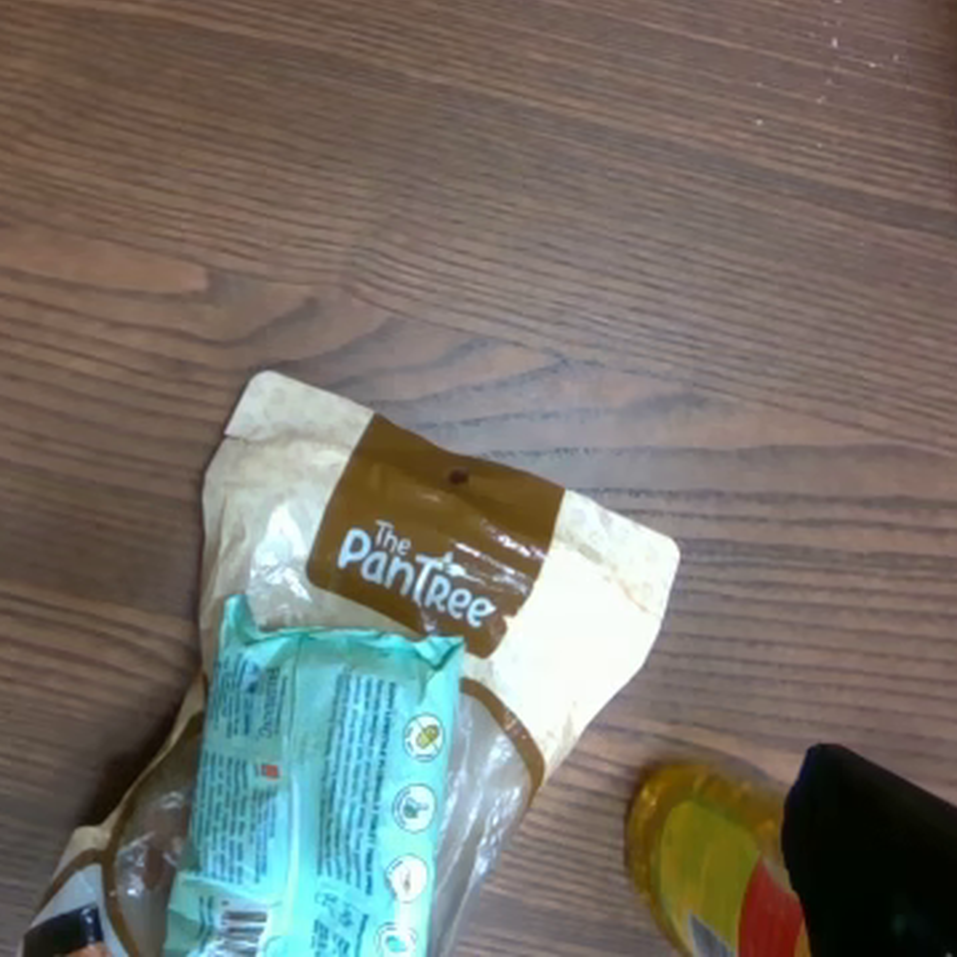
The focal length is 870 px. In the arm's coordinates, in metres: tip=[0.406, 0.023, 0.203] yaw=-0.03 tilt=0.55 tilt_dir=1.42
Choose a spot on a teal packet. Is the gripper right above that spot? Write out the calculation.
Teal packet: at (307, 865)
Spot straight below the gripper: (309, 644)
Gap right in the image ≈ 0.001 m
Gap up in the image ≈ -0.062 m
Image right, in the arm's axes = (cos(yaw), sin(yaw)) = (cos(-0.03), sin(-0.03)) = (1.000, -0.030)
Image up, in the arm's axes = (-sin(yaw), cos(yaw)) = (0.030, 1.000)
Move = gap right × image right + gap up × image up = 0.001 × (1.000, -0.030) + (-0.062) × (0.030, 1.000) = (-0.001, -0.062) m
New position = tip + move = (0.406, 0.023) + (-0.001, -0.062) = (0.405, -0.039) m
Distance to move = √((-0.001)² + (-0.062)²) = 0.062 m
Lined up (within 0.02 m)? 0.062 ≥ 0.02, so no
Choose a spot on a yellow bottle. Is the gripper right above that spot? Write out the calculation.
Yellow bottle: at (705, 854)
Spot straight below the gripper: (309, 644)
Gap right in the image ≈ 0.118 m
Gap up in the image ≈ -0.061 m
Image right, in the arm's axes = (cos(yaw), sin(yaw)) = (cos(-0.03), sin(-0.03)) = (1.000, -0.030)
Image up, in the arm's axes = (-sin(yaw), cos(yaw)) = (0.030, 1.000)
Move = gap right × image right + gap up × image up = 0.118 × (1.000, -0.030) + (-0.061) × (0.030, 1.000) = (0.116, -0.065) m
New position = tip + move = (0.406, 0.023) + (0.116, -0.065) = (0.522, -0.042) m
Distance to move = √(0.116² + (-0.065)²) = 0.133 m
Lined up (within 0.02 m)? 0.133 ≥ 0.02, so no
